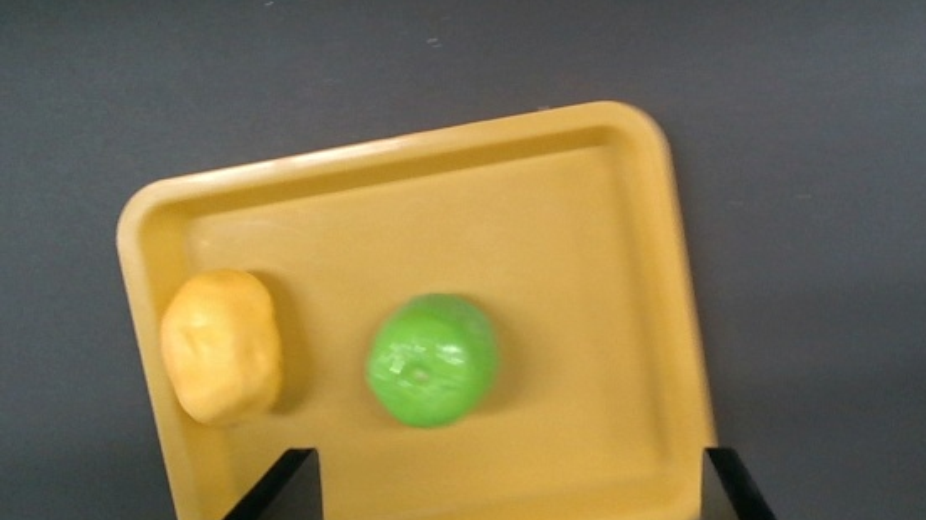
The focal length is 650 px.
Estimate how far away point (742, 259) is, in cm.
41.3
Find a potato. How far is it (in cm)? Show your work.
Position in the image: (222, 356)
Edge pixels: (205, 272), (237, 421)
Apparent size = √((237 - 205)² + (421 - 272)²) = 152 px
True size ≈ 8.7 cm
Depth = focal length · true size / apparent size = 650 · 8.7 / 152 = 37.2 cm
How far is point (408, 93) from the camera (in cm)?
40.5
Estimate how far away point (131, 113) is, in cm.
40.5
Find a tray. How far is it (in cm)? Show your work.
Position in the image: (539, 215)
Edge pixels: (152, 401), (694, 305)
Apparent size = √((694 - 152)² + (401 - 305)²) = 550 px
True size ≈ 32.2 cm
Depth = focal length · true size / apparent size = 650 · 32.2 / 550 = 38.1 cm
